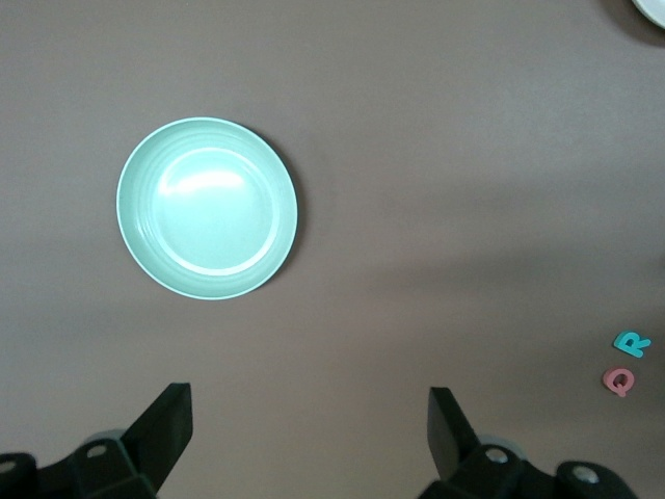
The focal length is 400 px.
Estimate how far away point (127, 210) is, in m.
0.447
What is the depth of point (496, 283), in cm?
47.7
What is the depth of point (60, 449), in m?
0.532
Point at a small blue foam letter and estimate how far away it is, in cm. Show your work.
Position in the image: (629, 342)
Edge pixels: (618, 336), (642, 348)
Apparent size = √((642 − 618)² + (348 − 336)²) = 27 px
Actual size ≈ 3.3 cm
Depth = focal length × actual size ÷ apparent size = 400 × 3.3 ÷ 27 = 48.9 cm
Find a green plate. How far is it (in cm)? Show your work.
Position in the image: (209, 208)
Edge pixels: (206, 117), (206, 298)
Apparent size = 298 − 117 = 181 px
Actual size ≈ 20.0 cm
Depth = focal length × actual size ÷ apparent size = 400 × 20.0 ÷ 181 = 44.2 cm
